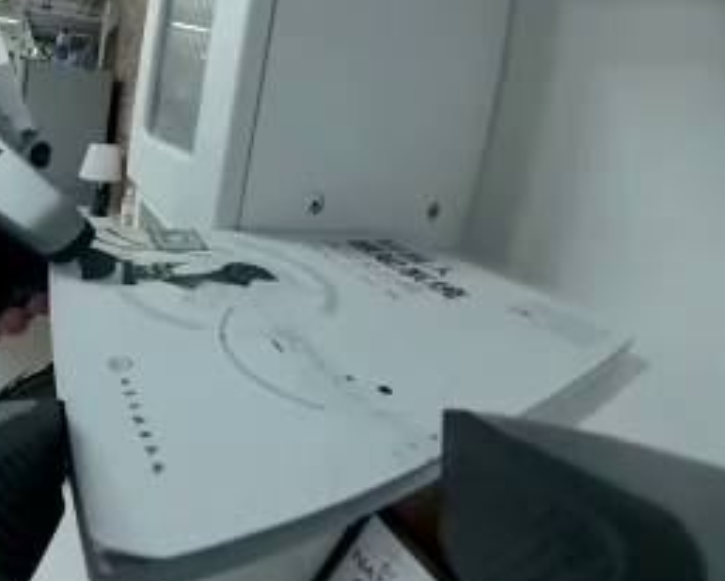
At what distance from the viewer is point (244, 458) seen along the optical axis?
0.294ft

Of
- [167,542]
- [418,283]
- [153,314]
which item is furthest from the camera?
[418,283]

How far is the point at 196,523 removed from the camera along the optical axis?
73 mm

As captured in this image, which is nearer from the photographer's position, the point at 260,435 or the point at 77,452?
the point at 77,452

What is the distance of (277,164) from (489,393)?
0.200 meters

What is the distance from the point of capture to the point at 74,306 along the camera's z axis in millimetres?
108

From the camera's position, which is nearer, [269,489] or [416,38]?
[269,489]

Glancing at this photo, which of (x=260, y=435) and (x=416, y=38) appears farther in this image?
(x=416, y=38)

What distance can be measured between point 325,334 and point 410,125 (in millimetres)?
251

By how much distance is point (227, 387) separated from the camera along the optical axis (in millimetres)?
107

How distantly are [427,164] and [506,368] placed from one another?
0.255 m

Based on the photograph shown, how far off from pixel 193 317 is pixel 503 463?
0.301ft

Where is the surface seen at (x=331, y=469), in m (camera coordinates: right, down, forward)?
(-0.006, 0.039, 0.093)

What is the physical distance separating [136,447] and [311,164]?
0.239m

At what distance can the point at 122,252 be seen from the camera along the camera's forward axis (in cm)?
14.1

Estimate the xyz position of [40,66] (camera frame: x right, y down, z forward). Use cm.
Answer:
(-172.4, -120.3, 167.1)

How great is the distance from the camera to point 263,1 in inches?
8.56

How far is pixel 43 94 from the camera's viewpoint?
1715mm

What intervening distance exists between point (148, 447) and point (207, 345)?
3.8 cm

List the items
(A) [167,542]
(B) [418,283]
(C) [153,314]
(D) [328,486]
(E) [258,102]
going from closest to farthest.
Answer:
(A) [167,542] → (D) [328,486] → (C) [153,314] → (B) [418,283] → (E) [258,102]

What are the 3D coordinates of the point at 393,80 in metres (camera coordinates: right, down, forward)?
(0.030, -0.159, 0.308)

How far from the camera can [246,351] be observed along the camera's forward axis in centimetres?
12.1

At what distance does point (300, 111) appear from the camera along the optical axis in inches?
10.44
